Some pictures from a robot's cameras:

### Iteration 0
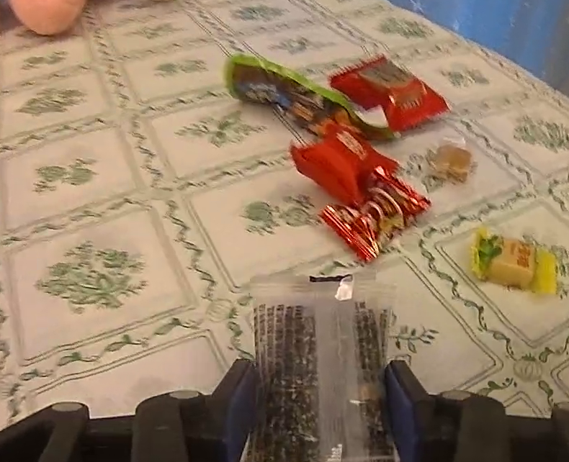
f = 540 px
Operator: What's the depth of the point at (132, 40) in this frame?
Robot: 17.0 in
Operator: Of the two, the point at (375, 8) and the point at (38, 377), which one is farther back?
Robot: the point at (375, 8)
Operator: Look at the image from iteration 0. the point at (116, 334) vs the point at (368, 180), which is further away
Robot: the point at (368, 180)
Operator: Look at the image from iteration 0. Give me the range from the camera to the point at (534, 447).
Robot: 3.3 in

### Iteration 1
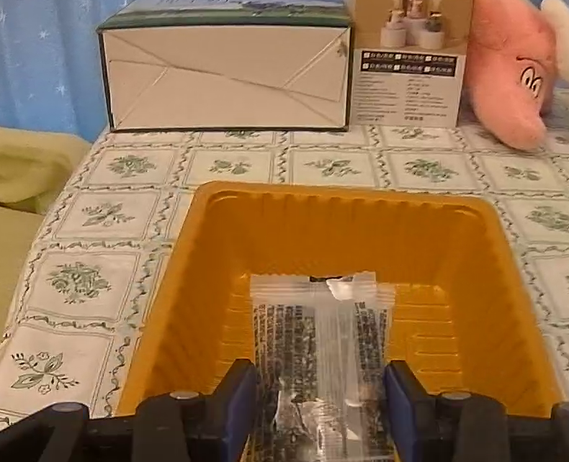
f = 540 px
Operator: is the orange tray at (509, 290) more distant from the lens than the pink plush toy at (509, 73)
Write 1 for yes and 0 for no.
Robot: 0
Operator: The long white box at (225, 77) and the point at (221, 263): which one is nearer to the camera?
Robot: the point at (221, 263)
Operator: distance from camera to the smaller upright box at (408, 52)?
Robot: 22.3 in
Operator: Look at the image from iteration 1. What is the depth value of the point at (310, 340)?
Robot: 6.1 in
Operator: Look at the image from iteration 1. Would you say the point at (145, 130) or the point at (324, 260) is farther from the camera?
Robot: the point at (145, 130)
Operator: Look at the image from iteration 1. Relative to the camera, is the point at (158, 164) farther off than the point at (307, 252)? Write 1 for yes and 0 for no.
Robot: 1
